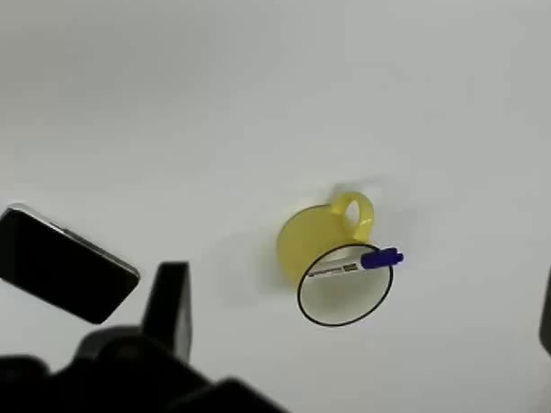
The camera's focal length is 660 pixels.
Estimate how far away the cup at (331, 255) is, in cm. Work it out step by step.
True size ≈ 12.1 cm
Opposite edges: (316, 205), (353, 322)
Size in pixels = sqrt((353 - 316)^2 + (322 - 205)^2) = 123 px
Distance = focal length * true size / size in pixels = 660 * 12.1 / 123 = 64.9 cm
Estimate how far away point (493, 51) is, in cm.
64.5
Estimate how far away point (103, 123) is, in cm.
57.5
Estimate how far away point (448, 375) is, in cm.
86.8
